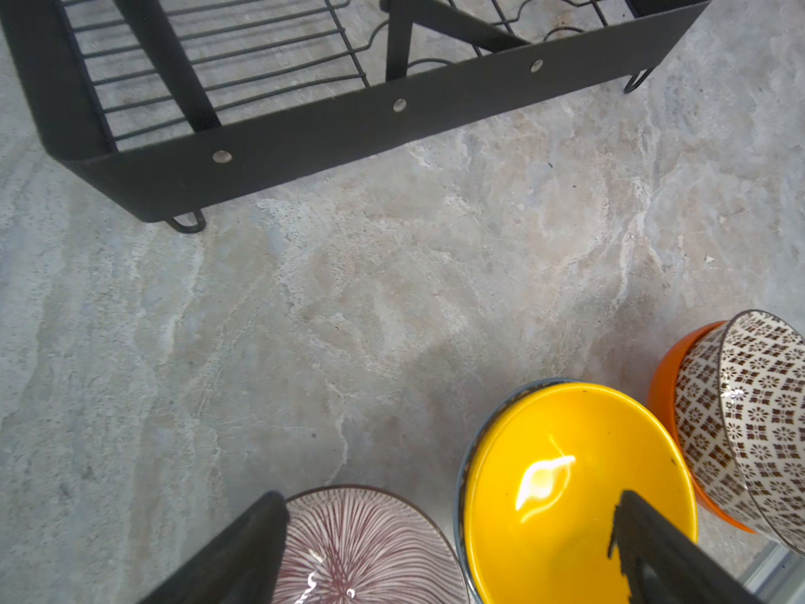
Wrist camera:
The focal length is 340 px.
Input: Nearest to the fingers out of the black dish rack located at (192, 105) and the white patterned bowl located at (769, 444)?
Output: The black dish rack is closer.
Input: how about the white dark-patterned bowl located at (369, 554), up or down from the tool axis in the gripper cam?
Output: Move down in the image.
Input: What is the forward (approach-axis) distance from the jaw tips to the white dark-patterned bowl located at (369, 554)? Round it.
Output: 1 inch forward.
Input: Should the jaws be shifted right to match up with the yellow bowl located at (576, 444)?
Output: yes
Input: How big is the gap between the gripper tips and the orange bowl located at (660, 404)? Round it.
Output: Around 7 inches to the orange bowl located at (660, 404).
Input: From where this photo was taken, how far away is the yellow bowl located at (576, 444)? Round it.
Output: Its depth is about 7 inches.
